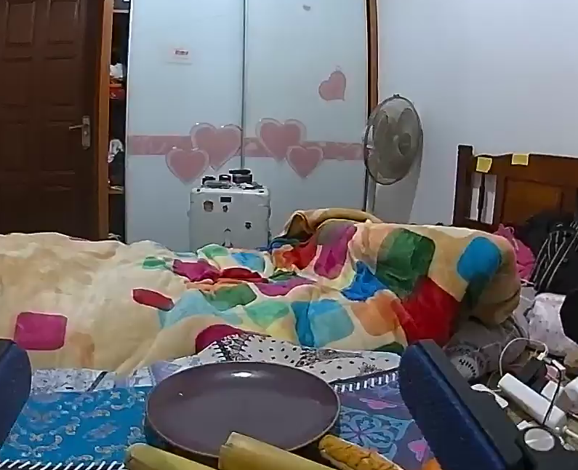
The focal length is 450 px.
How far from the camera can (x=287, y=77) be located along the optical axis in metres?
2.33

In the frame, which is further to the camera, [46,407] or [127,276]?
[127,276]

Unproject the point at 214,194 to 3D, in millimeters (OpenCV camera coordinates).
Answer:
(-326, -179, 1957)

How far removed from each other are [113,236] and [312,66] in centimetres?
142.0

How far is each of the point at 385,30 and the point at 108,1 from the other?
5.054ft

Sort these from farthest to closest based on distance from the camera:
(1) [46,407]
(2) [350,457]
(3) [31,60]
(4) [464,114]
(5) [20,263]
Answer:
(3) [31,60]
(4) [464,114]
(5) [20,263]
(1) [46,407]
(2) [350,457]

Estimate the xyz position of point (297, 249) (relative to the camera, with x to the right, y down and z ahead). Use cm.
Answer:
(2.8, 4.4, 139.0)

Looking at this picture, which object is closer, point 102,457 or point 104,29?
point 102,457

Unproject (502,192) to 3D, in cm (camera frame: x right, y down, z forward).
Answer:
(87.5, -16.1, 166.6)

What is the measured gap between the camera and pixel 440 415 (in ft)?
0.32

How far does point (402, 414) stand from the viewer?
448mm

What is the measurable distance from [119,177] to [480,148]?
174.8cm

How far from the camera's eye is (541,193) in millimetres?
1471

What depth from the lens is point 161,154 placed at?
7.119ft

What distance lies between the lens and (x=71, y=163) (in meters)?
2.50

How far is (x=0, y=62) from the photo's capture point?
2217mm

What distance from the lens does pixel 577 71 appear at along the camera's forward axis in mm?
1265

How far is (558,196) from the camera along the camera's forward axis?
4.587 feet

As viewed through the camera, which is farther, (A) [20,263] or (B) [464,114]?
(B) [464,114]

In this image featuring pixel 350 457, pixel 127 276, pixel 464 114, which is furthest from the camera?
pixel 464 114

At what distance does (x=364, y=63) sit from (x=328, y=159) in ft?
2.04

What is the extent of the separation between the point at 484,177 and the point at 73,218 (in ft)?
7.59

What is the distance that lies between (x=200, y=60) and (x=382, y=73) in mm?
1053
